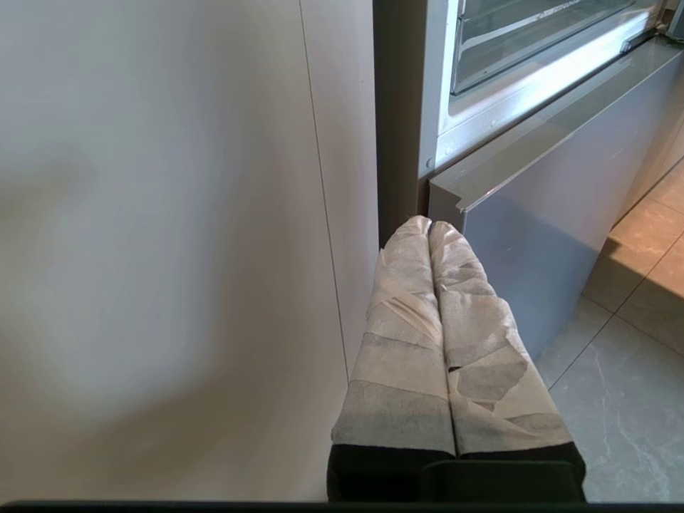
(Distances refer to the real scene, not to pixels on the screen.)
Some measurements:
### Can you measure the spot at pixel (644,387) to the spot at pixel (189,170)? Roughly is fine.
123cm.

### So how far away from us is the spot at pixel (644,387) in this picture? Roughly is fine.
109cm.

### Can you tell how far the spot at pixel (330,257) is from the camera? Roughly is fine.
46cm.

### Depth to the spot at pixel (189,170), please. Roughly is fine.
31cm.

